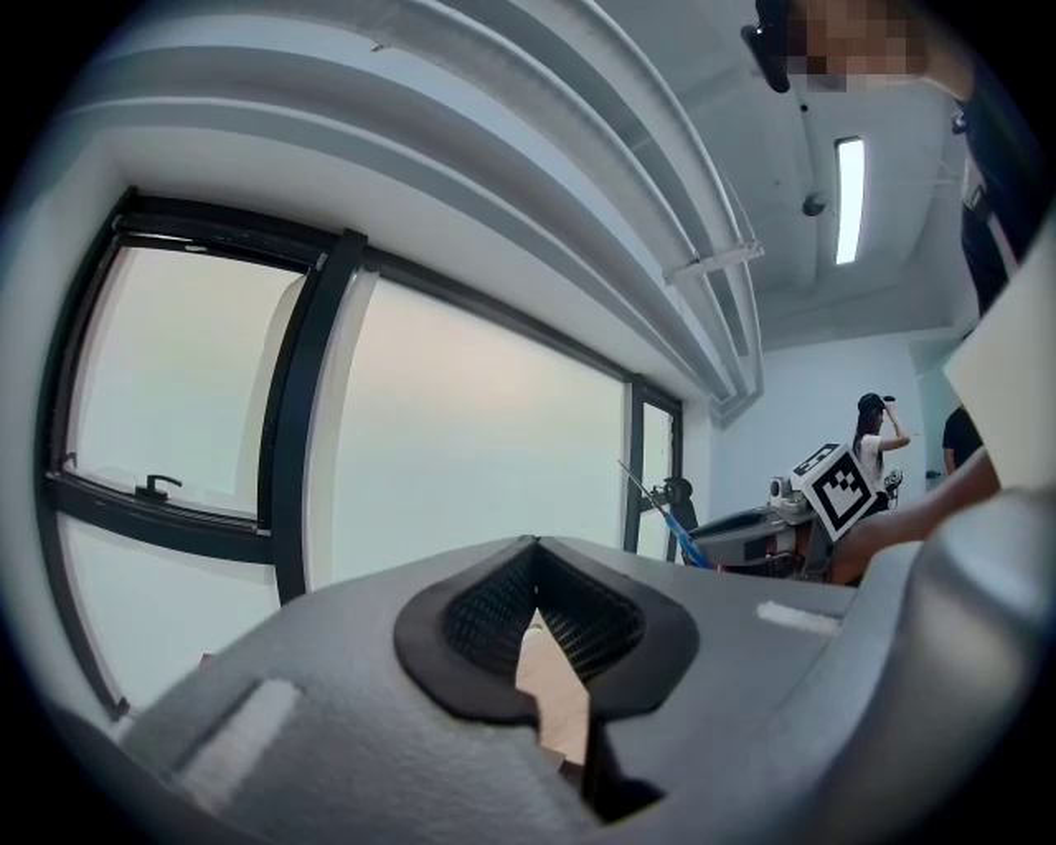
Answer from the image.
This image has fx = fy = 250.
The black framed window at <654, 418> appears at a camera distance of 71.6in.
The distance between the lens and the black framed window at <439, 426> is 32.2in.
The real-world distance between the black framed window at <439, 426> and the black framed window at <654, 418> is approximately 63.7in.
